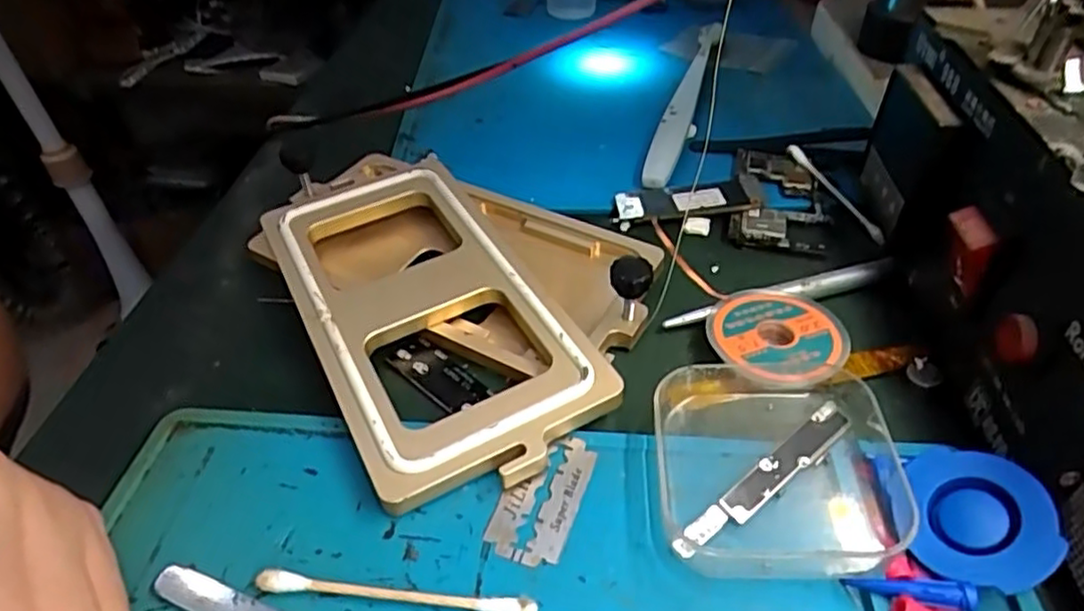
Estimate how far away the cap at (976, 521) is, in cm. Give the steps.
Opposite edges: (909, 547), (1067, 547)
True span ≈ 4.0 cm
Span in the image = 1067 − 909 = 158 px
Focal length ≈ 680 px
Distance from the camera = focal length × true span ÷ span in the image = 680 × 4.0 ÷ 158 = 17.2 cm
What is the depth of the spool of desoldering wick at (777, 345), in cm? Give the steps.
Opposite edges: (708, 317), (846, 360)
True span ≈ 4.9 cm
Span in the image = √((846 − 708)² + (360 − 317)²) = 145 px
Distance from the camera = focal length × true span ÷ span in the image = 680 × 4.9 ÷ 145 = 23.0 cm
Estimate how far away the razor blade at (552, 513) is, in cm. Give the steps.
Opposite edges: (569, 436), (518, 564)
True span ≈ 3.9 cm
Span in the image = √((569 − 518)² + (564 − 436)²) = 138 px
Distance from the camera = focal length × true span ÷ span in the image = 680 × 3.9 ÷ 138 = 19.2 cm
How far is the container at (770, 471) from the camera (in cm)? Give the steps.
Opposite edges: (657, 485), (910, 485)
True span ≈ 7.2 cm
Span in the image = 910 − 657 = 253 px
Distance from the camera = focal length × true span ÷ span in the image = 680 × 7.2 ÷ 253 = 19.4 cm
